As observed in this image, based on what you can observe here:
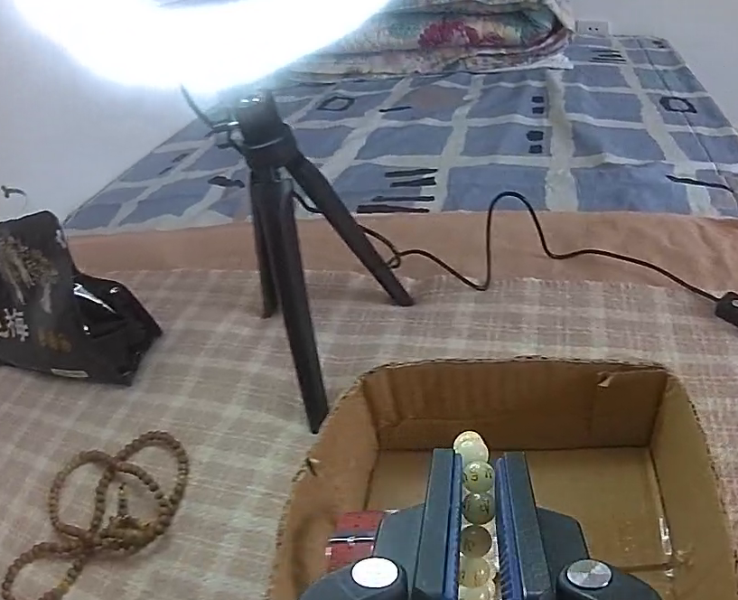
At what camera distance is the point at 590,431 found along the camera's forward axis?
27.3 cm

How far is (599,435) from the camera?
273mm

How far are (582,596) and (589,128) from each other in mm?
733

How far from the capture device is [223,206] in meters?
0.660

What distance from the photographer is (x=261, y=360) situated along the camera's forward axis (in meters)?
0.405

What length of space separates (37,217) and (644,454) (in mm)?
419

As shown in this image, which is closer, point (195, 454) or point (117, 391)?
point (195, 454)

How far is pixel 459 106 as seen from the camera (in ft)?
2.780

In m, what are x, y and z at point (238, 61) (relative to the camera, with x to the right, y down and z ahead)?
(-0.071, -0.121, 0.264)

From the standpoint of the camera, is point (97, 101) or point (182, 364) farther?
point (97, 101)

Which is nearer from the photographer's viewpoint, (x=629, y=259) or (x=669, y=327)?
(x=669, y=327)

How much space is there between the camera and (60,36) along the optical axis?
24.9 centimetres

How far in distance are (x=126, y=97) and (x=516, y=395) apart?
3.060 feet

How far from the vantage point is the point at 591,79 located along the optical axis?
2.961 ft

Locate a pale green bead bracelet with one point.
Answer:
[475, 505]

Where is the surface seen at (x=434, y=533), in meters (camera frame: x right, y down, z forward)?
(0.010, 0.040, 0.089)

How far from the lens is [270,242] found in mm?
329

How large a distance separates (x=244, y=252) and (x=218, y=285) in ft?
0.170
